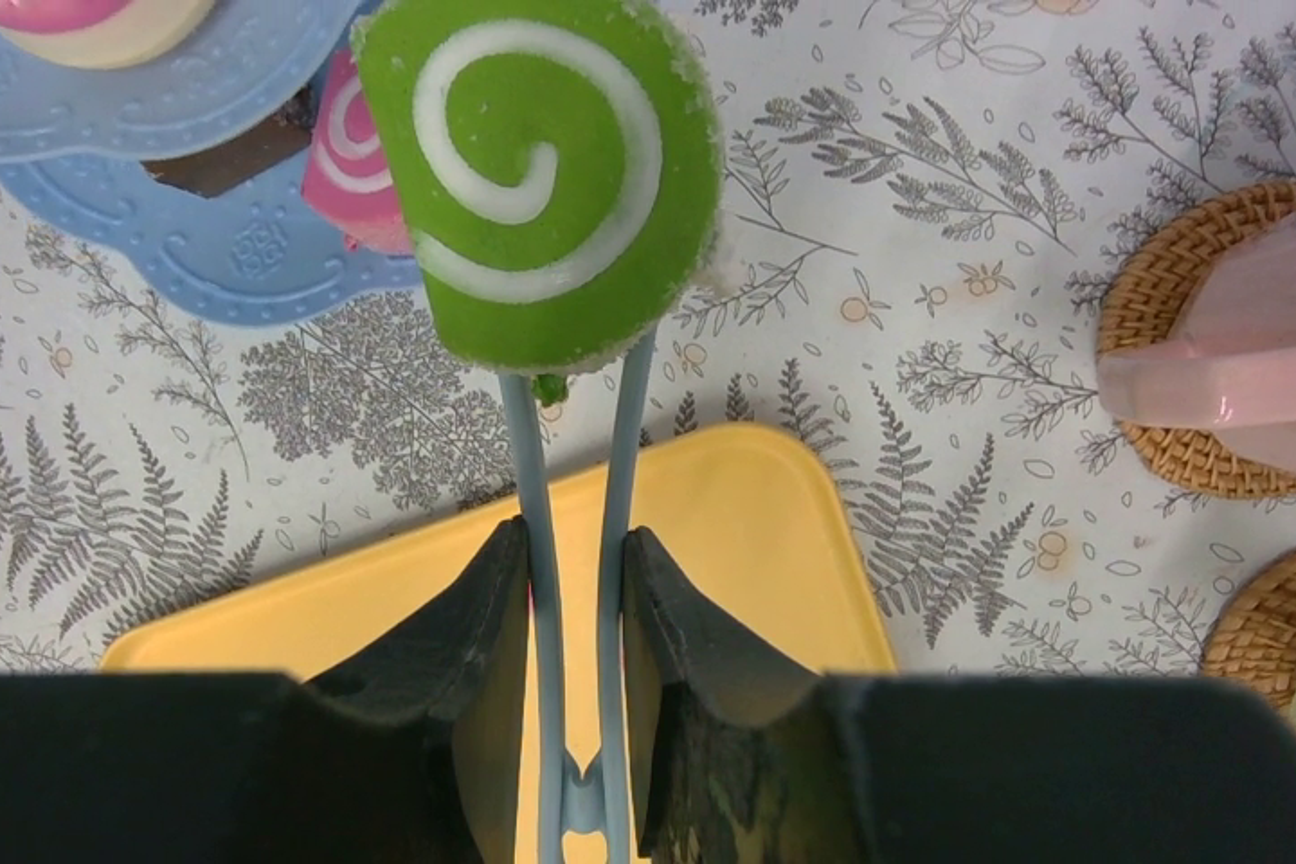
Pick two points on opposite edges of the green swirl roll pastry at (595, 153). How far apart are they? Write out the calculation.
Physical size ≈ 4.5 cm
Edges: (403, 212), (715, 117)
Apparent size = √((715 - 403)² + (212 - 117)²) = 326 px
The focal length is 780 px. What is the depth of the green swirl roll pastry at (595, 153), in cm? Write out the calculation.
Distance from the camera = focal length · physical size / apparent size = 780 · 4.5 / 326 = 10.8 cm
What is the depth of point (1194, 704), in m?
0.033
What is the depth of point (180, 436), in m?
0.310
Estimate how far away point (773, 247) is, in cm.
26.7
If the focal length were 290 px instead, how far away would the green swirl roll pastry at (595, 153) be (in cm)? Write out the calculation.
Distance from the camera = focal length · physical size / apparent size = 290 · 4.5 / 326 = 4.0 cm
